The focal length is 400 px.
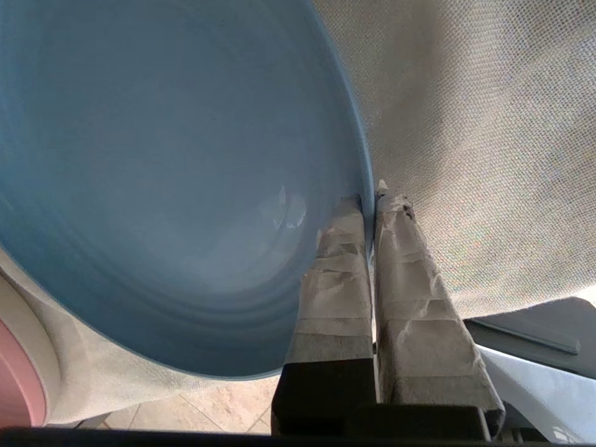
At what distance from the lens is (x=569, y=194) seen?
0.110 metres

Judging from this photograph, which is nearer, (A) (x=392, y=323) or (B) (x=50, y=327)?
(A) (x=392, y=323)

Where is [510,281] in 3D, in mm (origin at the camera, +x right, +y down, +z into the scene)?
(76, 21, 135)

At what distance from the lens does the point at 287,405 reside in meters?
0.066

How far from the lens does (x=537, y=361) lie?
1.278 ft

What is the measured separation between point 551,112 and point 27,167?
204mm

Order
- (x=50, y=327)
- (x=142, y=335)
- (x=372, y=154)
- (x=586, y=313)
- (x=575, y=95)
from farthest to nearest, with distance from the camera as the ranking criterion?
1. (x=586, y=313)
2. (x=50, y=327)
3. (x=142, y=335)
4. (x=372, y=154)
5. (x=575, y=95)

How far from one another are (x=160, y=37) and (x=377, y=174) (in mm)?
84

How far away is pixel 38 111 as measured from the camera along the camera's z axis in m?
0.172

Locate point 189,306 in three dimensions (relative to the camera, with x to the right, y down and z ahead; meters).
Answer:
(-0.051, 0.040, 0.197)

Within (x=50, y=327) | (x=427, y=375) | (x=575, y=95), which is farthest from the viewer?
(x=50, y=327)

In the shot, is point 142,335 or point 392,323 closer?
point 392,323

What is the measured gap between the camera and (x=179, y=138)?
0.515 ft

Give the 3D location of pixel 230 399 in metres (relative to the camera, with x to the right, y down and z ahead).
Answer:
(-0.181, 0.481, 1.109)

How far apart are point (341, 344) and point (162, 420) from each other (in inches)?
58.09

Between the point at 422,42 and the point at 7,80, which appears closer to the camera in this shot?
the point at 422,42

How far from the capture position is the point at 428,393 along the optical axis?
0.066 metres

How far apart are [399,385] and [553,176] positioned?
8.0cm

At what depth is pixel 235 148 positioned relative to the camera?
5.84 inches

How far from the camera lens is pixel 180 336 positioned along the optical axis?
7.73 inches

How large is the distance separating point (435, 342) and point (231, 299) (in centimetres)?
12.6

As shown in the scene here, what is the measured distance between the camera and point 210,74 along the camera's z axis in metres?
0.135

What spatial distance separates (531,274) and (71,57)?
7.20 inches
